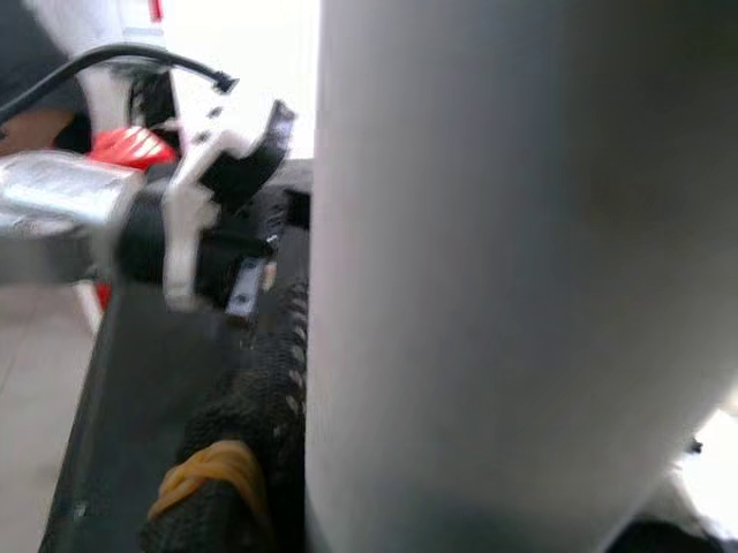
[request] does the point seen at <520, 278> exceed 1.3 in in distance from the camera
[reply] Yes.
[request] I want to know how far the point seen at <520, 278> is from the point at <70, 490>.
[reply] The vector from the point seen at <520, 278> to the point at <70, 490> has a length of 9.9 in.
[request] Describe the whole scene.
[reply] A large, smooth grey surface fills much of the view very close to the camera. To its left are a silver and black robotic arm with a gripper, a dark surface and a black bundle, with something red behind them. The background is very bright and parts of the picture are blurry.
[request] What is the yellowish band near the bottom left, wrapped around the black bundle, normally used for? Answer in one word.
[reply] Fastening
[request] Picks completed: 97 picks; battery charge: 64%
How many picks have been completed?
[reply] 97 picks
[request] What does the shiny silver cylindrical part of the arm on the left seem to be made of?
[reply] Metal
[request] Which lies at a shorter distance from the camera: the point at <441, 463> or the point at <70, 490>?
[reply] Of the point at <70, 490> and the point at <441, 463>, the one nearer the lens is the point at <441, 463>.
